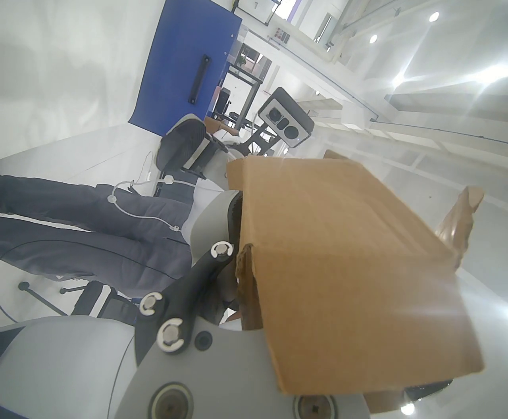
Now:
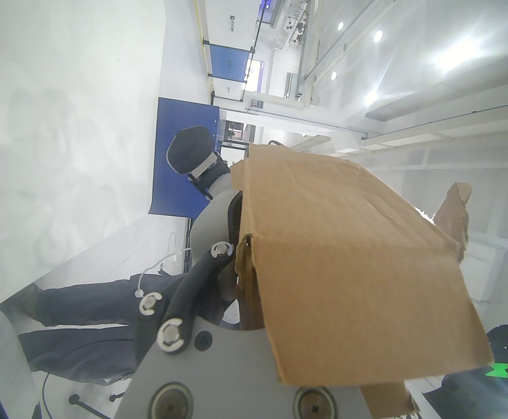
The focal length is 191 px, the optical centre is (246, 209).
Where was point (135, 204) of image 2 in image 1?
[115, 106]
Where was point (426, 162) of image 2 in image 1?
[416, 165]
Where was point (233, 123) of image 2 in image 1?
[248, 49]
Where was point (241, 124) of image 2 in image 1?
[257, 54]
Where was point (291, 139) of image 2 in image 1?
[303, 92]
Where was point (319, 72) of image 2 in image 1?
[360, 27]
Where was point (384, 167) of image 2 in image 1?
[377, 156]
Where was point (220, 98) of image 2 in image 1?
[243, 11]
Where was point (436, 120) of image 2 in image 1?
[444, 130]
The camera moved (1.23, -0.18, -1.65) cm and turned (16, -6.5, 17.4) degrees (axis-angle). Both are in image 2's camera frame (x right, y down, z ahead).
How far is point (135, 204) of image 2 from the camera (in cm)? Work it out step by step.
In image 1: (115, 106)
Lens distortion: too large to triangulate
Depth by eye ≈ 47.9 cm
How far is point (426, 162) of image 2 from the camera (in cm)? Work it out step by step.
In image 1: (416, 165)
Lens distortion: too large to triangulate
Depth by eye ≈ 410.0 cm
